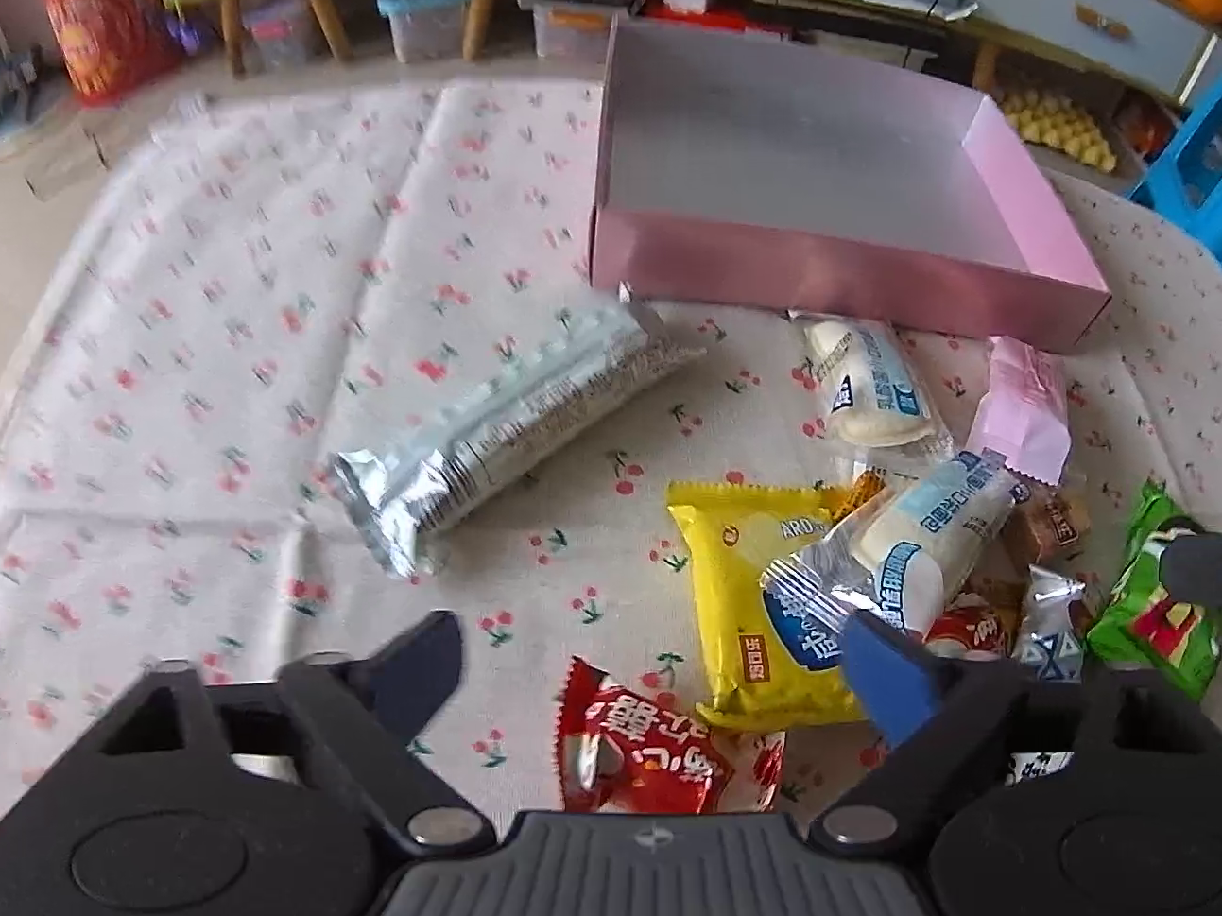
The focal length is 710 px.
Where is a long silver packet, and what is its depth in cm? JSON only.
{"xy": [507, 439], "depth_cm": 22.8}
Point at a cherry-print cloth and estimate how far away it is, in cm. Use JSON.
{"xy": [214, 344], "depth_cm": 26.6}
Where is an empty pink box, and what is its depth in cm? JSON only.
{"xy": [828, 268], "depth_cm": 27.9}
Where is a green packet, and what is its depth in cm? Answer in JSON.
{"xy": [1149, 609], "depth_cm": 18.6}
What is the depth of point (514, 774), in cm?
19.4
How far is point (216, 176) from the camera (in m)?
0.325
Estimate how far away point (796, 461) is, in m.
0.263
